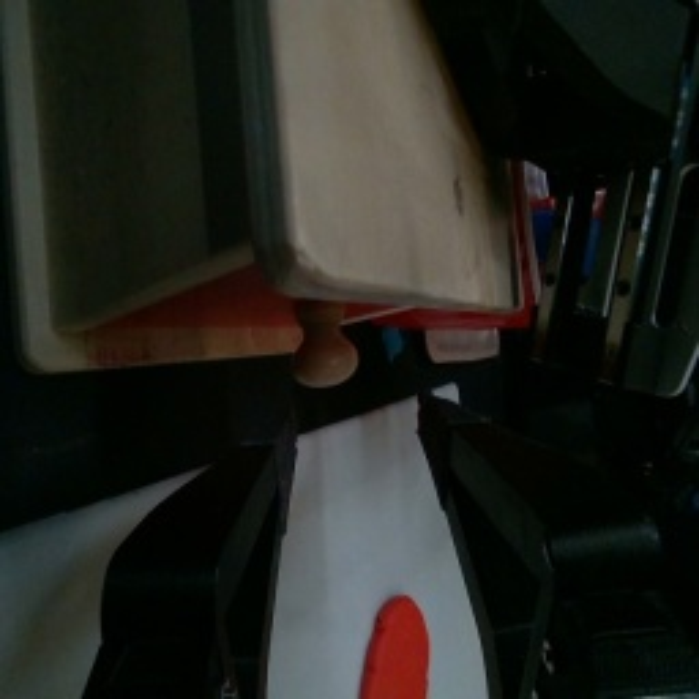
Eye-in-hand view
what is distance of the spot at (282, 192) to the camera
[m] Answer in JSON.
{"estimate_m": 0.062}

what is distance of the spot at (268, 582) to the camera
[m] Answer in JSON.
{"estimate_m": 0.109}

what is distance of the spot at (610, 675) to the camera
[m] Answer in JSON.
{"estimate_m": 0.065}

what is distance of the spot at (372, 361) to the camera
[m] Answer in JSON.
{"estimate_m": 0.274}

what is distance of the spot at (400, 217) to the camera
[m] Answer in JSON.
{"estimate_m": 0.091}

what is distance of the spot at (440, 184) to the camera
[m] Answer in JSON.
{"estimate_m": 0.111}

